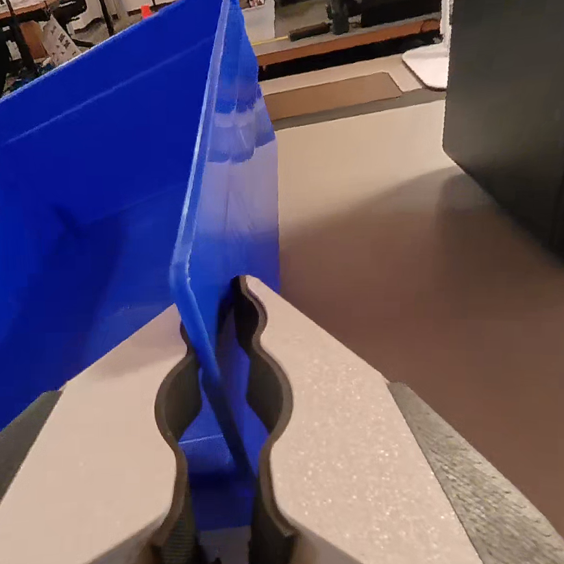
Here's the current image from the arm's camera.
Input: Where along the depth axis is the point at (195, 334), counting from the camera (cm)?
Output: 11.2 cm.
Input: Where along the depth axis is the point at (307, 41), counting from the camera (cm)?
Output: 176.6 cm.
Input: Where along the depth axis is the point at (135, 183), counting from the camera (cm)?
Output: 37.4 cm.
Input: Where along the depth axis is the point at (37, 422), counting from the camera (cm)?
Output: 8.0 cm.
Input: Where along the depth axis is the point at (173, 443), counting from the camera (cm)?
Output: 8.2 cm.
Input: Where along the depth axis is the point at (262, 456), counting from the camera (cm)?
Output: 7.8 cm.
